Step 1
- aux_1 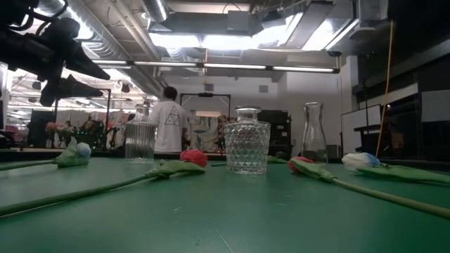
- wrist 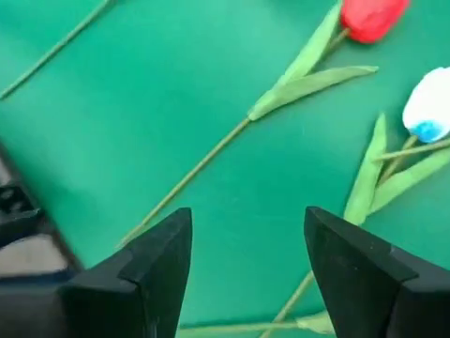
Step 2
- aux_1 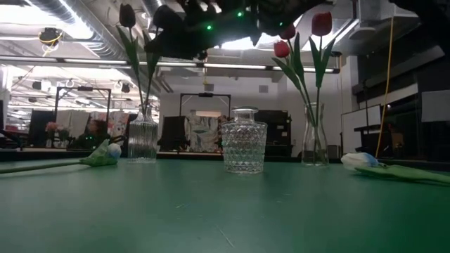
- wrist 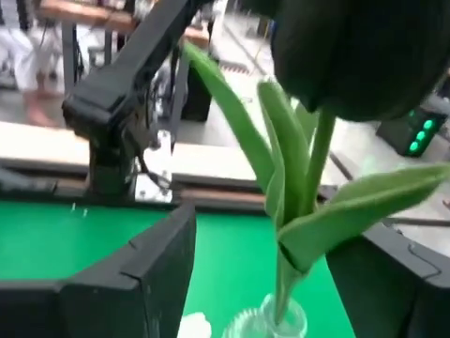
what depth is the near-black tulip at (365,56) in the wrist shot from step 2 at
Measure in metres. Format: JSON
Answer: {"result_m": 0.059}
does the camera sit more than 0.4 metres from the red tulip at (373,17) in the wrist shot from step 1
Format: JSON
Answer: {"result": false}
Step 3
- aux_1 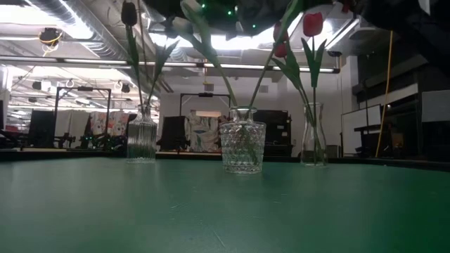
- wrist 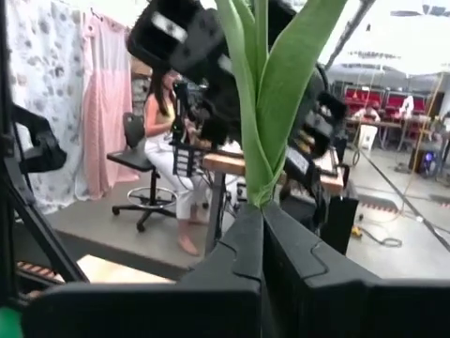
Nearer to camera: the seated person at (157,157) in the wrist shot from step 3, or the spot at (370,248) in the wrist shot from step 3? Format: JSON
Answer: {"result": "seated person at (157,157) in the wrist shot from step 3"}
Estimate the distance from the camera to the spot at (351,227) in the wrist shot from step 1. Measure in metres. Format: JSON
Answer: {"result_m": 0.086}
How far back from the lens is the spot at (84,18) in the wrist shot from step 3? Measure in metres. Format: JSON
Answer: {"result_m": 2.708}
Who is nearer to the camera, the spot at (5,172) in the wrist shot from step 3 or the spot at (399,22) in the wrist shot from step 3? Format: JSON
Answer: {"result": "spot at (5,172) in the wrist shot from step 3"}
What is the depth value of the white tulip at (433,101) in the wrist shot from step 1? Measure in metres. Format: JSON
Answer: {"result_m": 0.210}
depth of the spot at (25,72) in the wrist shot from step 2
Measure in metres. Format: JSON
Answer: {"result_m": 1.864}
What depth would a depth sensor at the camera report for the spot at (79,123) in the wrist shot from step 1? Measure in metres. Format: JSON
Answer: {"result_m": 0.313}
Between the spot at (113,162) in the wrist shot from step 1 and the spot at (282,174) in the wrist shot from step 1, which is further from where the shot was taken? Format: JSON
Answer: {"result": "spot at (113,162) in the wrist shot from step 1"}
